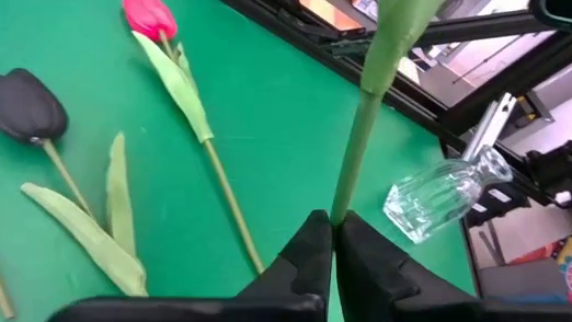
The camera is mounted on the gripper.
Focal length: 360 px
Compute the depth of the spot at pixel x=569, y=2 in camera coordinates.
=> 12.9 cm or so.
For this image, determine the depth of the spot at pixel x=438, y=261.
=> The spot at pixel x=438, y=261 sits about 37.6 cm away.
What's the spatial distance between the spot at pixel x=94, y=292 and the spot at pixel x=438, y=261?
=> The distance is about 32.7 cm.
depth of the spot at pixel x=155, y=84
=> That's 28.8 cm.
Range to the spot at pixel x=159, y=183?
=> It's about 24.6 cm away.
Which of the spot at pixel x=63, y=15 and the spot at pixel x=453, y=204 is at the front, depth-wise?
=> That would be the spot at pixel x=63, y=15.
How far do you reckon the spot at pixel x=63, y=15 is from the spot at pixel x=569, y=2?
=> About 31.7 cm, straight-line.
